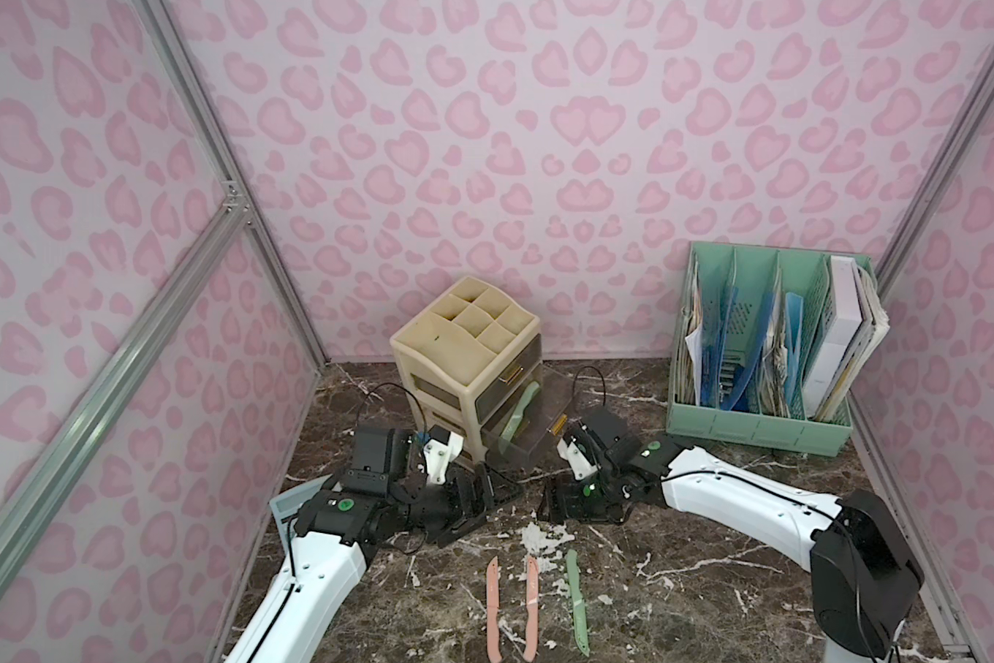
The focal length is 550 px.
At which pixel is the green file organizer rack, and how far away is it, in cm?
(767, 340), 95.1 cm
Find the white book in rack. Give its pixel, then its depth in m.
(854, 321), 0.937 m
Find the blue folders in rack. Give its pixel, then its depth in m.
(718, 322), 0.986 m
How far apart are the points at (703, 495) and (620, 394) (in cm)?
60.0
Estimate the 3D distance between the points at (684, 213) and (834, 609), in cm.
75.0
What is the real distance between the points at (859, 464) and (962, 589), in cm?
25.8
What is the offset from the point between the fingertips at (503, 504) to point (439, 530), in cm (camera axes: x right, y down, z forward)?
-7.3, 2.0, -7.3
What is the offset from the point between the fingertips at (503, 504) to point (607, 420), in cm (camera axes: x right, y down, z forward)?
13.9, -11.8, -6.2
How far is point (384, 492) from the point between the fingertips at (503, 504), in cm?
20.0
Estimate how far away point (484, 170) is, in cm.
95.5
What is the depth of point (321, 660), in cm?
83.4
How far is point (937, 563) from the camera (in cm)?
97.1
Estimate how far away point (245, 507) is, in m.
1.001
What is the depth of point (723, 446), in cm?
108.2
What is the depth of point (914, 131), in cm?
89.5
